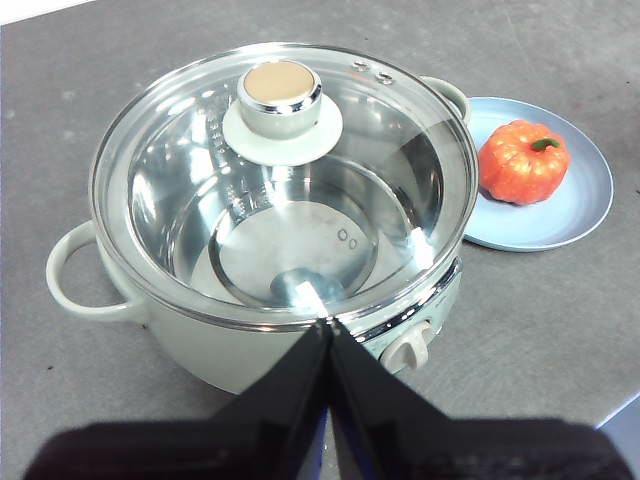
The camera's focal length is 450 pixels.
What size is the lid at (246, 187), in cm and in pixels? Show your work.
Actual size ≈ 23.4 cm
Opposite edges: (91, 187), (475, 187)
Size in the image = 475 - 91 = 384 px
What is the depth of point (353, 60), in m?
0.34
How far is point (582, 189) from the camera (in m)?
0.45
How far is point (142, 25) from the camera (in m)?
0.63
